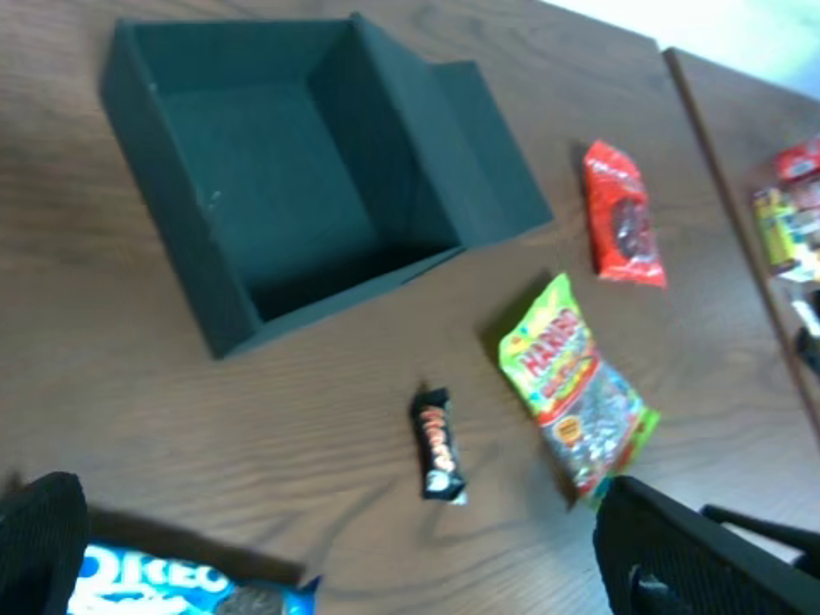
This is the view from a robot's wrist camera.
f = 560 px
how long is the red packet @ (624, 240) actually, not in the image
(Unit: mm) Roughly is fine. Tell me briefly.
Answer: Around 170 millimetres long.
